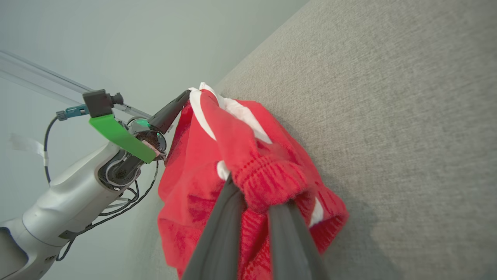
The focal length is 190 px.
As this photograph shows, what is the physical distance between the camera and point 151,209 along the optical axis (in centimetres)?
38.4

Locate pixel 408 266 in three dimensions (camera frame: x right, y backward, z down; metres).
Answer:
(0.070, -0.081, 0.056)

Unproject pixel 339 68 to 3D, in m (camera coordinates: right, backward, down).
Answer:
(0.071, -0.152, -0.056)

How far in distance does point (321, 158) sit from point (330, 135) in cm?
1.7

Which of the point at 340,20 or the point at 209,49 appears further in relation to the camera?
the point at 209,49

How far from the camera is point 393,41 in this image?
12.6 cm

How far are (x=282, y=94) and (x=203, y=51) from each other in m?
0.582

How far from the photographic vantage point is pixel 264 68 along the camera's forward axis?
0.250 m

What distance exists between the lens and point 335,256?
104 millimetres

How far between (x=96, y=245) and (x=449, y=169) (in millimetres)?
1039

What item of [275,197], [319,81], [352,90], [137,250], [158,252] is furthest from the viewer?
[137,250]

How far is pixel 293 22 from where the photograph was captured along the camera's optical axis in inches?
9.72

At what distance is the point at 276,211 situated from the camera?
0.067 meters

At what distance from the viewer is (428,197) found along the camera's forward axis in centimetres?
8.5

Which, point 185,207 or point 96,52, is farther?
point 96,52

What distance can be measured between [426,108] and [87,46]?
97.7cm

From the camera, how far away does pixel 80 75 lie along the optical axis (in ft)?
2.706
